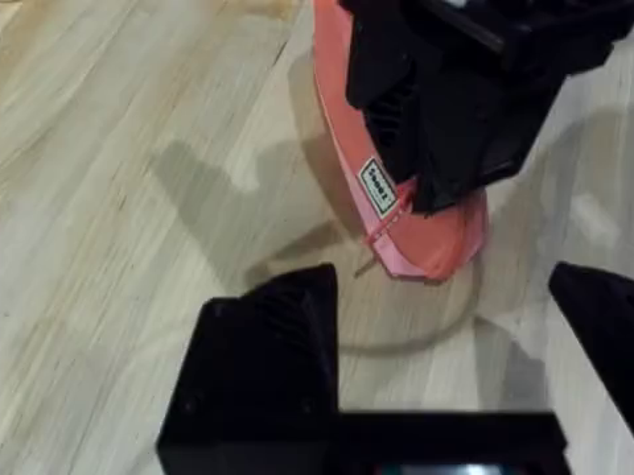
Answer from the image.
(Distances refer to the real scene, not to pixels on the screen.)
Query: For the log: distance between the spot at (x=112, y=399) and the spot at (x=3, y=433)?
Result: 6.4 centimeters
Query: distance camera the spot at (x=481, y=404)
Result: 29.1 centimeters
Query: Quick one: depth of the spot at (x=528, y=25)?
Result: 14.1 centimeters
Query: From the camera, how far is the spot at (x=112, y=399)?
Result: 29.7 centimeters
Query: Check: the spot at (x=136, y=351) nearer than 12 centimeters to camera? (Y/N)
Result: N
